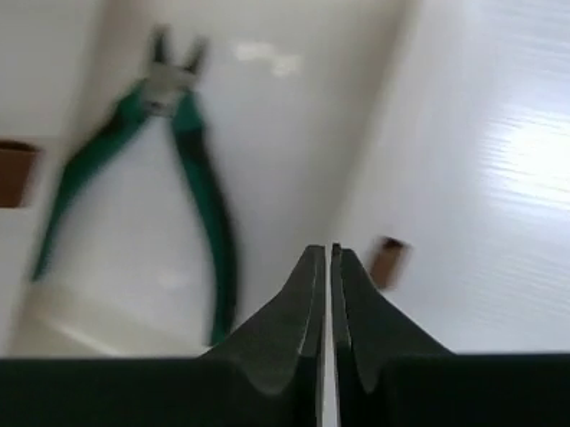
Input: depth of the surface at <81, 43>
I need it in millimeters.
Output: 229 mm
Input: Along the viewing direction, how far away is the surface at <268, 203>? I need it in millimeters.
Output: 277 mm
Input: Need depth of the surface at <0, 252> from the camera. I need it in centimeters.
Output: 23.4 cm
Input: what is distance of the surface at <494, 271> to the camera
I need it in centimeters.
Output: 25.5 cm
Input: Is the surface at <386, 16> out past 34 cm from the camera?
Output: no
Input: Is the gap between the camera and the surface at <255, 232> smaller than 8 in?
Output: no
